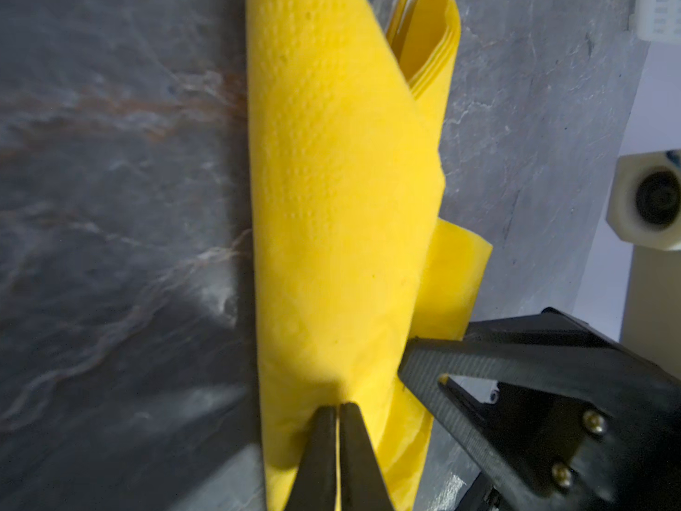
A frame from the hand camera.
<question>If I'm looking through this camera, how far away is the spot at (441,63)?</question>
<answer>From the viewpoint of this photo, the spot at (441,63) is 0.086 m away.</answer>
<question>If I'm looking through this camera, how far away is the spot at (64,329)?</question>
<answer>From the viewpoint of this photo, the spot at (64,329) is 0.055 m away.</answer>
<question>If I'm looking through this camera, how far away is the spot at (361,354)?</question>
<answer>From the viewpoint of this photo, the spot at (361,354) is 0.091 m away.</answer>
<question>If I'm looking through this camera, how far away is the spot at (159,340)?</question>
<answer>From the viewpoint of this photo, the spot at (159,340) is 0.067 m away.</answer>
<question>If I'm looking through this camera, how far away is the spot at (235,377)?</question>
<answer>From the viewpoint of this photo, the spot at (235,377) is 0.083 m away.</answer>
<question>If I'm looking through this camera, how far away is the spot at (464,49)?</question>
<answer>From the viewpoint of this photo, the spot at (464,49) is 0.117 m away.</answer>
